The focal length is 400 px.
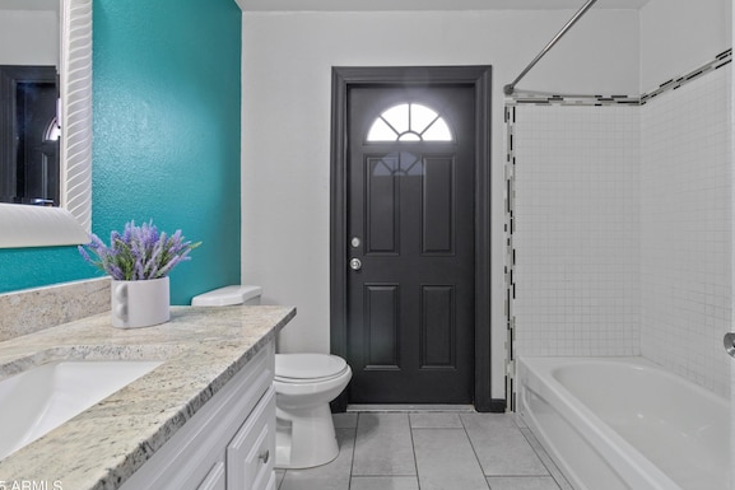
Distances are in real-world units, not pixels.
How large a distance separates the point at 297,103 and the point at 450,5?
3.44ft

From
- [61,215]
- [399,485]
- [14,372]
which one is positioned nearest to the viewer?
[14,372]

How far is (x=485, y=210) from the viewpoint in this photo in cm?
232

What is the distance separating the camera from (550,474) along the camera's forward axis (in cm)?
175

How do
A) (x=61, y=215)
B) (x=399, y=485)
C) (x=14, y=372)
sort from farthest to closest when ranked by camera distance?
1. (x=399, y=485)
2. (x=61, y=215)
3. (x=14, y=372)

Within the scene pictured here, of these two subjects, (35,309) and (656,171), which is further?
(656,171)

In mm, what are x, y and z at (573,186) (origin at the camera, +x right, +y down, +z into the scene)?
(1204, -341, 2289)

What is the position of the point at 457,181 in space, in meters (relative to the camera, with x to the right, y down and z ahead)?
(0.56, -0.39, 2.42)

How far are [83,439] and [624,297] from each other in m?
2.58

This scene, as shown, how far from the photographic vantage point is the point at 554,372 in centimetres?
212

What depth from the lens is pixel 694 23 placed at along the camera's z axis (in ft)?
6.19

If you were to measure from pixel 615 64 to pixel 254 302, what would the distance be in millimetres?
2495

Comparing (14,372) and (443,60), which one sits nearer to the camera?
(14,372)

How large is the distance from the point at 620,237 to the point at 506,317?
0.81 m

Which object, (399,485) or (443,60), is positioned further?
(443,60)

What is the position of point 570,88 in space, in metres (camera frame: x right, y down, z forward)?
(1.19, -0.92, 2.31)

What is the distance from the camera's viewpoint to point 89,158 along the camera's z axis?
119 centimetres

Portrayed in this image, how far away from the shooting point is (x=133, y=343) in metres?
0.86

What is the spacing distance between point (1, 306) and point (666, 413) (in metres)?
2.58

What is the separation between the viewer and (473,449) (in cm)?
195

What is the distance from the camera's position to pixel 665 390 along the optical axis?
197 cm

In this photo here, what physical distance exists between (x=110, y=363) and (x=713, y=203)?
2.30 meters

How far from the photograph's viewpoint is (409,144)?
2.43 meters
